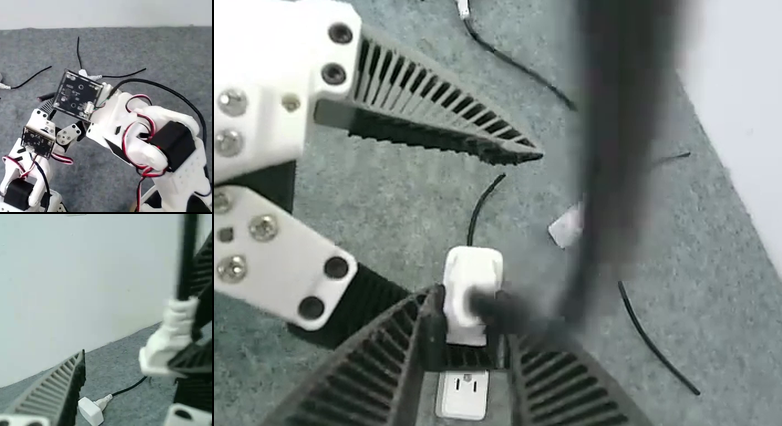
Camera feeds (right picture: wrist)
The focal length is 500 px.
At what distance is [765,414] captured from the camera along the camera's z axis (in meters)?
0.430

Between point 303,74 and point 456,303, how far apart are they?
0.063 m

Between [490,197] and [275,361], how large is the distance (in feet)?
0.604

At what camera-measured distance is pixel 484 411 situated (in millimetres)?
326

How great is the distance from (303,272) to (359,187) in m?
0.255

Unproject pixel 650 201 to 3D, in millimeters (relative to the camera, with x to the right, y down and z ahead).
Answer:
(137, -10, 448)

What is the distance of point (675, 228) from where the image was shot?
0.449 m

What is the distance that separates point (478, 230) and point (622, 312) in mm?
137

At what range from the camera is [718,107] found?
488mm

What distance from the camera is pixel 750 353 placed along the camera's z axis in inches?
17.39

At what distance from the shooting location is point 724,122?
0.487 meters

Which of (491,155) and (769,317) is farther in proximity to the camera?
(769,317)

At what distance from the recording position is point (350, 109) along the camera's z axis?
0.399 feet

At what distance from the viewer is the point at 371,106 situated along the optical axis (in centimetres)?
12.5

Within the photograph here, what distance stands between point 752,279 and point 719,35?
0.754 ft

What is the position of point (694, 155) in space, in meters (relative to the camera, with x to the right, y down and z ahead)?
(0.190, -0.056, 0.483)

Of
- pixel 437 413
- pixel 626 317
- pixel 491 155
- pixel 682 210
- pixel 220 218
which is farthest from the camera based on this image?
pixel 682 210

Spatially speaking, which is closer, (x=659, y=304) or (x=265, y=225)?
(x=265, y=225)

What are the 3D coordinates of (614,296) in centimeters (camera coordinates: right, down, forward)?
(9.5, 6.9, 40.6)

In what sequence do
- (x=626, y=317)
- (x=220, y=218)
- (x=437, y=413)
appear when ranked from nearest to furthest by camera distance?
(x=220, y=218) < (x=437, y=413) < (x=626, y=317)

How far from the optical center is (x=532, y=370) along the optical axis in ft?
0.308

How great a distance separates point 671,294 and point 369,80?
367 millimetres

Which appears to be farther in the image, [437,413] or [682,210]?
[682,210]
